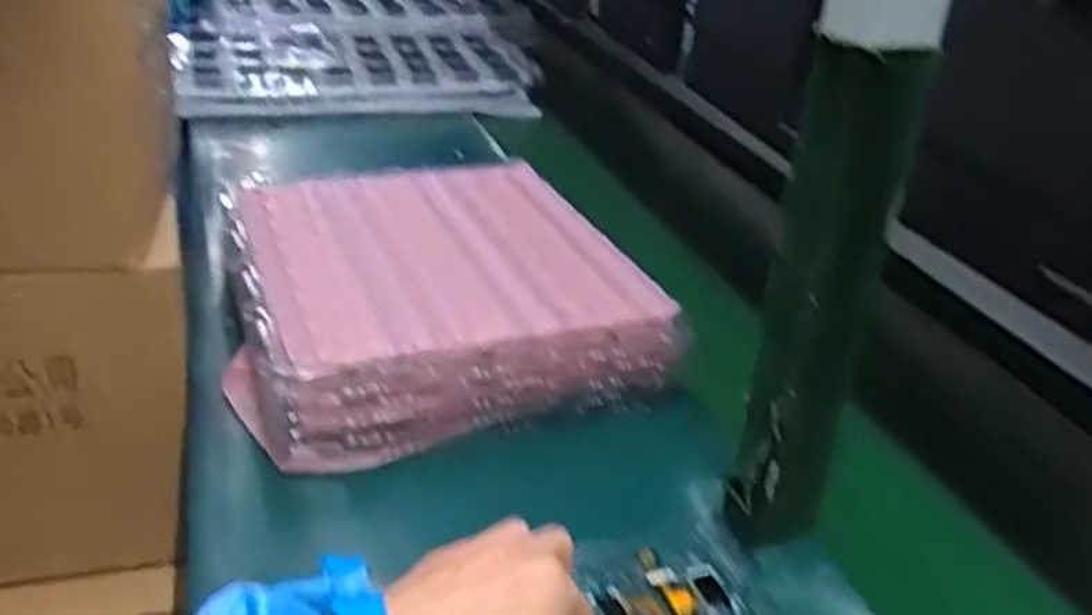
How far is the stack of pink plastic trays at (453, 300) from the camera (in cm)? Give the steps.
Opposite edges: (222, 376), (680, 311)
True size ~ 38.1 cm
Size in pixels = sqrt((680 - 222)**2 + (376 - 311)**2) = 463 px
Focal length ~ 1030 px
Depth = focal length * true size / size in pixels = 1030 * 38.1 / 463 = 84.8 cm
